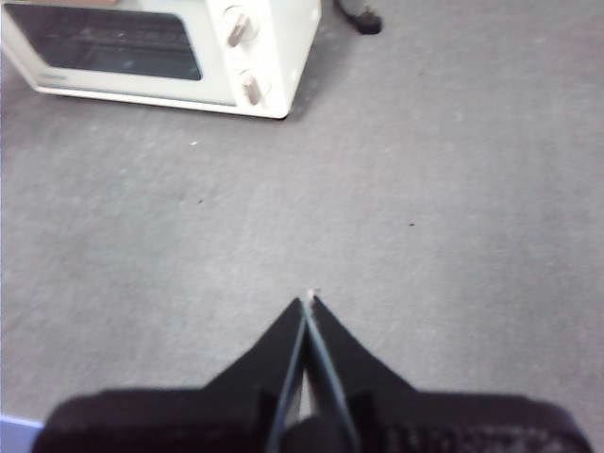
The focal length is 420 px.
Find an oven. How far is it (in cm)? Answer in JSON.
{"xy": [274, 66], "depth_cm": 46.3}
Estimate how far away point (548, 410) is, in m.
0.057
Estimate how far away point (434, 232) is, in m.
0.463
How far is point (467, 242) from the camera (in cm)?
45.4
